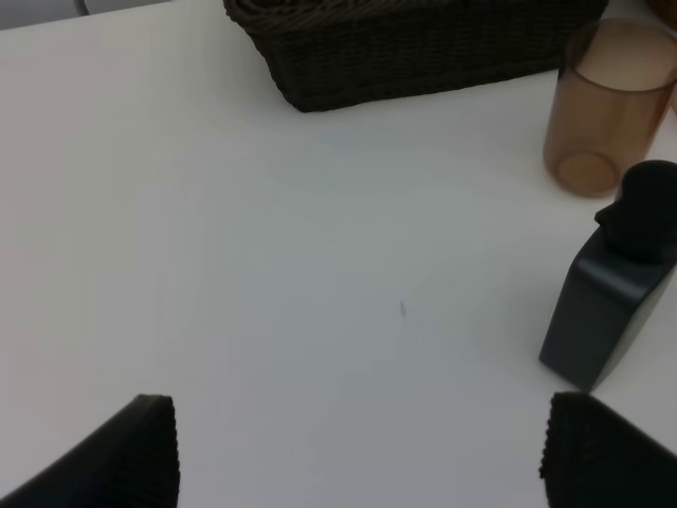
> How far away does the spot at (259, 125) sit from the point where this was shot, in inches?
19.2
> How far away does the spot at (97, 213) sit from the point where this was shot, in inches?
17.3
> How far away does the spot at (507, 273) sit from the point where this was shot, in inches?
15.8
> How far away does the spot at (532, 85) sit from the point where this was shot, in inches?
20.0
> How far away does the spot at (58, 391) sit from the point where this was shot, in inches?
14.3
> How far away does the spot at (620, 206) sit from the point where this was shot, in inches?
10.6
